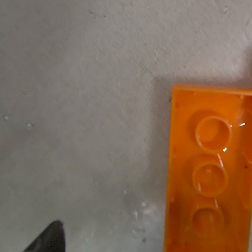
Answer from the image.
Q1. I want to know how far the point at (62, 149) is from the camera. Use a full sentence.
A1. The distance between the lens and the point at (62, 149) is 11.7 cm.

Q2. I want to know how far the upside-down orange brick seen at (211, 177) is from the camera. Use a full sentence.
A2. The distance between the lens and the upside-down orange brick seen at (211, 177) is 9.6 cm.

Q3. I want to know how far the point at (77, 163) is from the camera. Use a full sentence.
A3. The distance between the lens and the point at (77, 163) is 11.7 cm.

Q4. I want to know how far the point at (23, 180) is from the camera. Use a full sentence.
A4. The distance between the lens and the point at (23, 180) is 12.5 cm.

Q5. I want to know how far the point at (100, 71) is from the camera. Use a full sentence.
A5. The distance between the lens and the point at (100, 71) is 10.4 cm.

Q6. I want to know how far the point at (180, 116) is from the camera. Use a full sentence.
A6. The distance between the lens and the point at (180, 116) is 9.3 cm.

